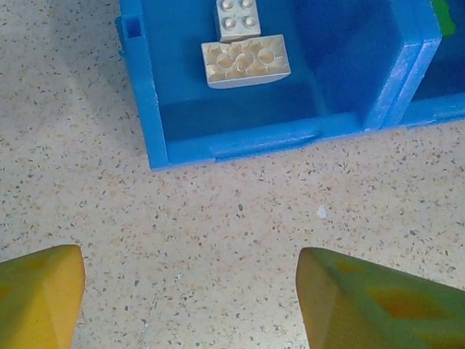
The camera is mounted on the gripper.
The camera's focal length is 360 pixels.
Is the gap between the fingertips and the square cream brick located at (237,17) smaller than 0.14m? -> No
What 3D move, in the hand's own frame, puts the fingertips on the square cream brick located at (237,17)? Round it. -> Right by 0.04m, up by 0.03m and forward by 0.23m
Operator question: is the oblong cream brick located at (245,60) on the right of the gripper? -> Yes
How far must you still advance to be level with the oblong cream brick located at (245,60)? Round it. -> 0.20m
